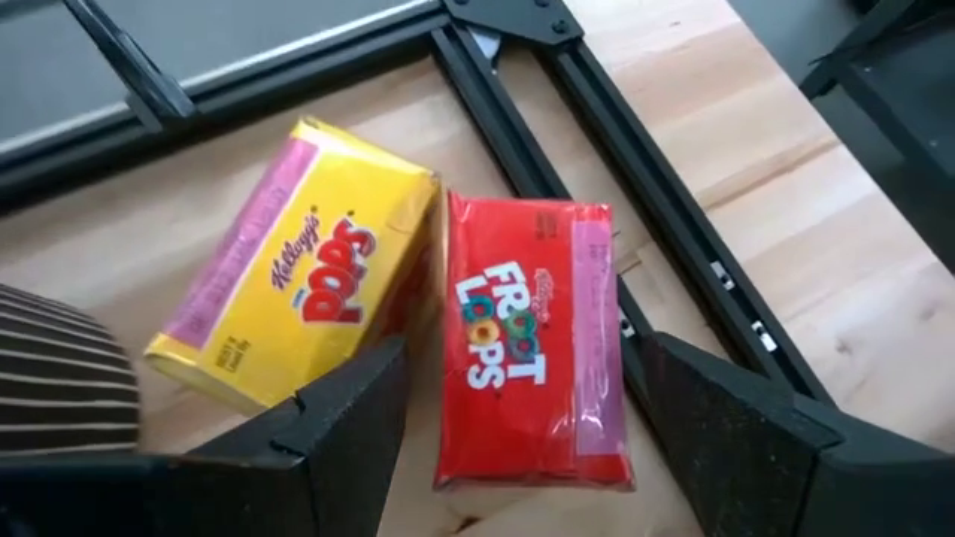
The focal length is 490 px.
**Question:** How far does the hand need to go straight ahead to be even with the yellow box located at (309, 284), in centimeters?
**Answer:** 0.7 centimeters forward.

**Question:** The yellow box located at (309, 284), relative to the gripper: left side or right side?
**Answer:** Confirmed: left.

